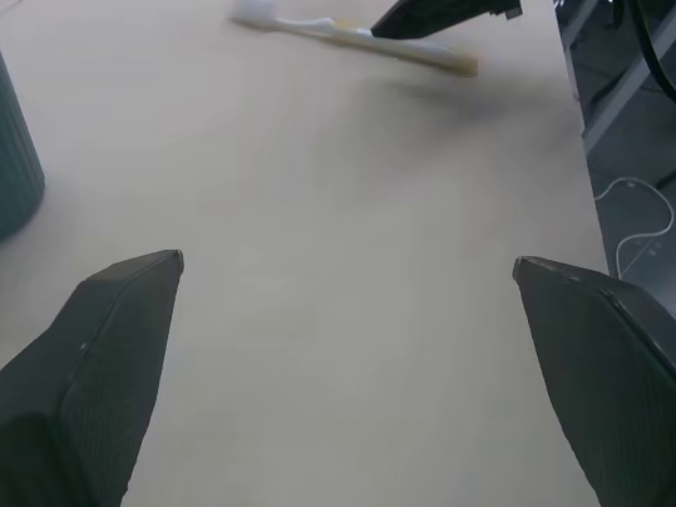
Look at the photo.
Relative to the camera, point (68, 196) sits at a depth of 9 inches.
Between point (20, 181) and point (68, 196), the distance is 1 inch.
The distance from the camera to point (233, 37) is 13 inches.
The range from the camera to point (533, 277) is 4 inches.
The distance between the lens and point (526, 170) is 11 inches.
